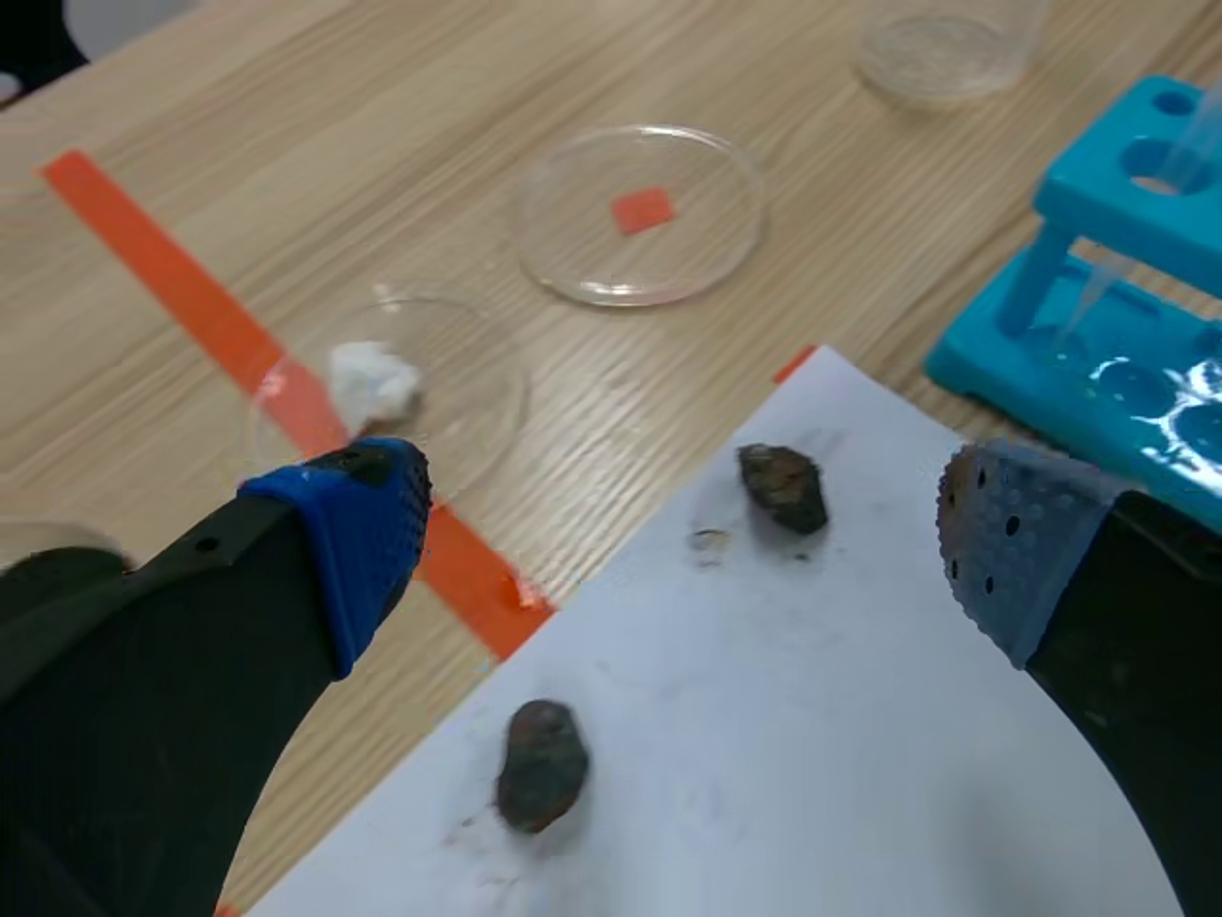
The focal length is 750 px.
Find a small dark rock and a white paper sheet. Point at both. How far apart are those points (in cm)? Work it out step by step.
Small dark rock: pixel (545, 768), depth ≈ 16.3 cm
White paper sheet: pixel (816, 744), depth ≈ 17.7 cm
Difference in the image plane ≈ 6.3 cm
Depth difference = 17.7 - 16.3 = 1.4 cm
Straight-line distance = √(difference in the image plane² + depth difference²) = √(6.3² + 1.4²) = 6.5 cm
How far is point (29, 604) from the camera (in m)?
0.213
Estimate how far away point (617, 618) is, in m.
0.198
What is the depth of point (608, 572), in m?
0.205
